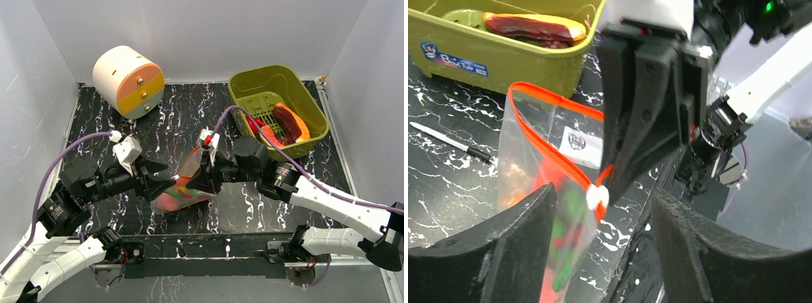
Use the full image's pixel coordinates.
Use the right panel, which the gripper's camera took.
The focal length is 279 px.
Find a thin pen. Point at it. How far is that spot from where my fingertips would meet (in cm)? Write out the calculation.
Where the fingertips would meet: at (601, 192), depth: about 14.9 cm
Thin pen: at (450, 141), depth: about 49.5 cm
Ahead = object depth - fingertip depth = 49.5 - 14.9 = 34.6 cm
Right of the fingertips: about -27.5 cm
Down from the fingertips: about -4.6 cm
Distance = sqrt(ahead^2 + right^2 + down^2) = sqrt(34.6^2 + (-27.5)^2 + (-4.6)^2) = 44.4 cm
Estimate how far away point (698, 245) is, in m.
0.074
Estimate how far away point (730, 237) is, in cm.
8.0
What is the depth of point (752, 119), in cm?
47.9
